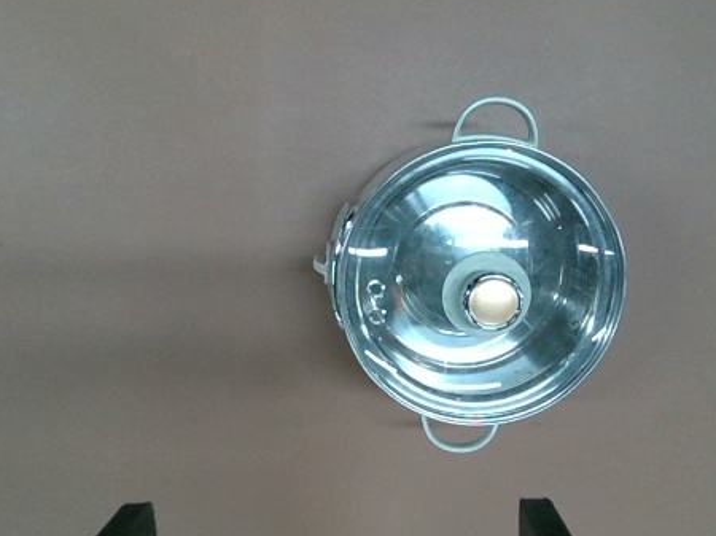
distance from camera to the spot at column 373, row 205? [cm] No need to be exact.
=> 51
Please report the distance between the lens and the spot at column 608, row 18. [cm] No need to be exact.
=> 60
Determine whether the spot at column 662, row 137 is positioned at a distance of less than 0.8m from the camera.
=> yep
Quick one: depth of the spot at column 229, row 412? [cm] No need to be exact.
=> 67
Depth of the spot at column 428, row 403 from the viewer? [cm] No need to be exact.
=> 53
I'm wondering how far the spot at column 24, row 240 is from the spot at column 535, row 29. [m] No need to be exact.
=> 0.56
